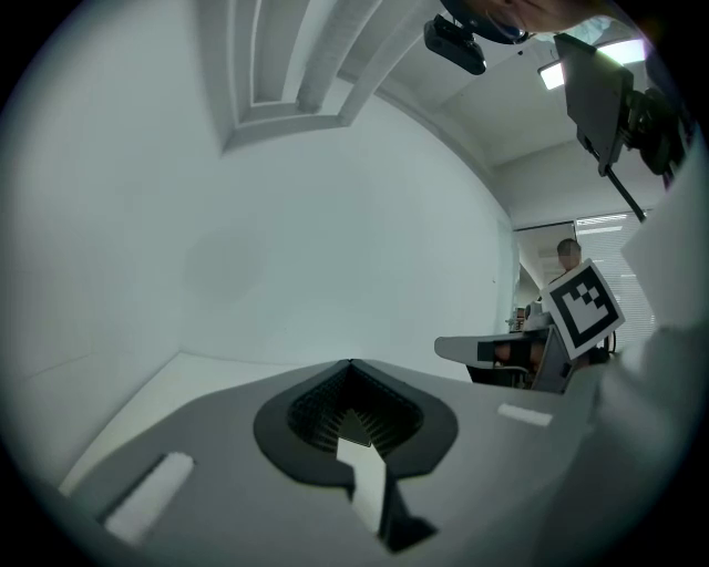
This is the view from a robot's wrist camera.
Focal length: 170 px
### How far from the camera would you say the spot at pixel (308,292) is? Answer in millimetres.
The spot at pixel (308,292) is at a depth of 687 millimetres.

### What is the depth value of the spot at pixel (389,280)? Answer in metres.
The estimated depth of the spot at pixel (389,280) from the camera is 0.868 metres.

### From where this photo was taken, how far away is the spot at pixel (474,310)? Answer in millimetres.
In this image, the depth of the spot at pixel (474,310) is roughly 1297 millimetres.

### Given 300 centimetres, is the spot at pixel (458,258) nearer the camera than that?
yep

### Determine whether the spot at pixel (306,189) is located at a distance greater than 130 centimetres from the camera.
nope

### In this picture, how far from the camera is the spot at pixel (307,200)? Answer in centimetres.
In this image, the depth of the spot at pixel (307,200) is roughly 68.4 centimetres.

